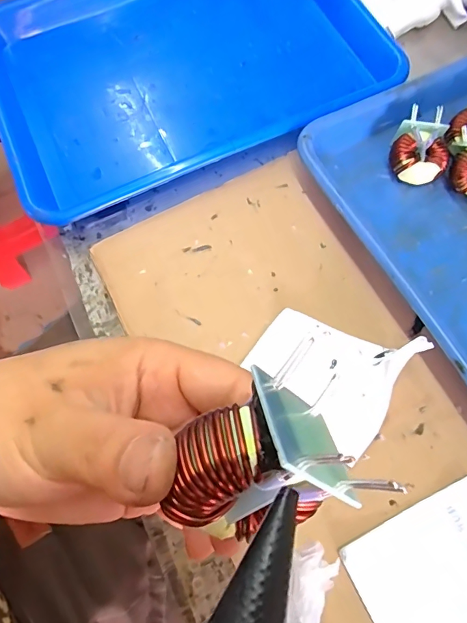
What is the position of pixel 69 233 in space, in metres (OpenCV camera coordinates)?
(-0.133, -0.064, 0.340)

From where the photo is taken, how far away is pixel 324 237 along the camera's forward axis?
32.0 cm

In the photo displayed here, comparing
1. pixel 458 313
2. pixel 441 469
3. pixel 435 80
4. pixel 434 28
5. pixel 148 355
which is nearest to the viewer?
pixel 148 355

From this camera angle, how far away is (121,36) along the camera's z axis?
403 mm

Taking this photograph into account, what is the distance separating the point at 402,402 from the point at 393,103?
23.3 cm

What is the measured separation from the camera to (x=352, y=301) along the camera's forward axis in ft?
0.998

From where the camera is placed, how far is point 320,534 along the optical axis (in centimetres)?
25.5

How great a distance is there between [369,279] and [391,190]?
0.080 metres

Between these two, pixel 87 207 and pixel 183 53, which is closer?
pixel 87 207

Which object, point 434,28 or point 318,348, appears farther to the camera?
point 434,28

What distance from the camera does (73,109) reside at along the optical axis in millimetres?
375

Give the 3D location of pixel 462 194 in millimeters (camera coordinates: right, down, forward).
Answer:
(178, -91, 326)

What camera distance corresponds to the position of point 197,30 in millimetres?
413

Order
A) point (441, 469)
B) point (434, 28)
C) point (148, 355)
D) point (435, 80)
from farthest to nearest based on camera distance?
point (434, 28)
point (435, 80)
point (441, 469)
point (148, 355)

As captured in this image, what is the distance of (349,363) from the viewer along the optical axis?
28.4 centimetres

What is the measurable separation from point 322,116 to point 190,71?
159 mm

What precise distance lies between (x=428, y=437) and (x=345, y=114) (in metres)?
0.246

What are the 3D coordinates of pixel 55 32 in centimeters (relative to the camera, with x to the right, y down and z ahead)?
(-17.0, -26.6, 40.0)

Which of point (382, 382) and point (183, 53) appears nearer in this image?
point (382, 382)

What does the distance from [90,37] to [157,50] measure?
2.55 inches

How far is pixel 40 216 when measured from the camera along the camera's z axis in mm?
311

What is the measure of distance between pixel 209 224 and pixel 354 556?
0.243 metres

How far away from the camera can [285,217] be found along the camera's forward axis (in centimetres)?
32.7
